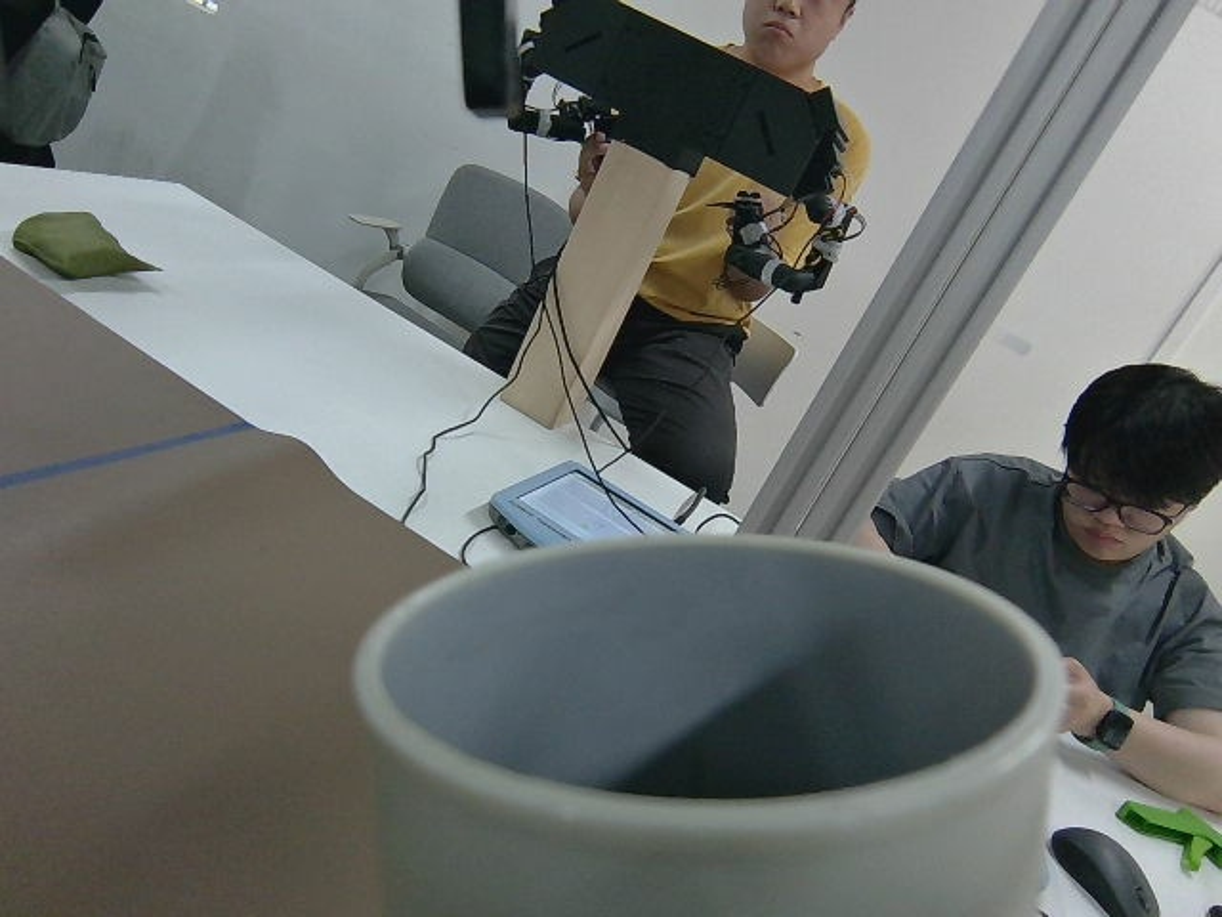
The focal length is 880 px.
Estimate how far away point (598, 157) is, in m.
1.231
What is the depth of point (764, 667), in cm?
14.1
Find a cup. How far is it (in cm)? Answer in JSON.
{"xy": [749, 725], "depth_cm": 14.3}
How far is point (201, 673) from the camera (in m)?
0.450
